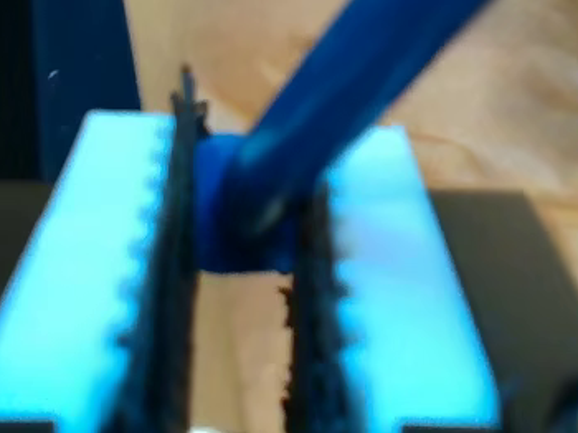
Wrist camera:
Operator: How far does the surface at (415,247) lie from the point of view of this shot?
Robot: 8.7 cm
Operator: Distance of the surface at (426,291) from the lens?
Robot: 8.1 cm
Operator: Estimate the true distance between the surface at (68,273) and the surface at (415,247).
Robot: 2.9 cm
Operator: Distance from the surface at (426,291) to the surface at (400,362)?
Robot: 1.0 cm
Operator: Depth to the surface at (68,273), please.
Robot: 8.1 cm
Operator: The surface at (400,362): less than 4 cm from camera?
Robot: No
